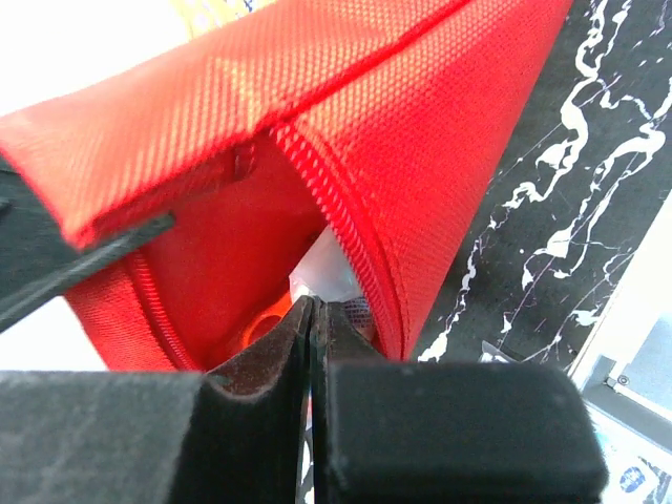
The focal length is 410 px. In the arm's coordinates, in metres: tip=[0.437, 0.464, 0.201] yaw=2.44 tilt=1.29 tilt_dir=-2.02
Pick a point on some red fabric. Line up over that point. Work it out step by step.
Red fabric: at (391, 100)
Going straight down, the gripper lands at: (481, 342)
Error right in the image: about 0.058 m (measured in the arm's xy plane; from this camera angle, the point appears left of the landing spot)
Error up in the image: about 0.032 m
Image right, in the arm's axes = (cos(yaw), sin(yaw)) = (cos(2.44), sin(2.44)) = (-0.764, 0.645)
Image up, in the arm's axes = (-sin(yaw), cos(yaw)) = (-0.645, -0.764)
Move = error right * image right + error up * image up = 0.058 * (-0.764, 0.645) + 0.032 * (-0.645, -0.764) = (-0.065, 0.013) m
New position = tip + move = (0.437, 0.464) + (-0.065, 0.013) = (0.372, 0.477) m
Length of the move = sqrt((-0.065)^2 + 0.013^2) = 0.066 m
Lined up already (within 0.02 m)? 0.066 >= 0.02, so no
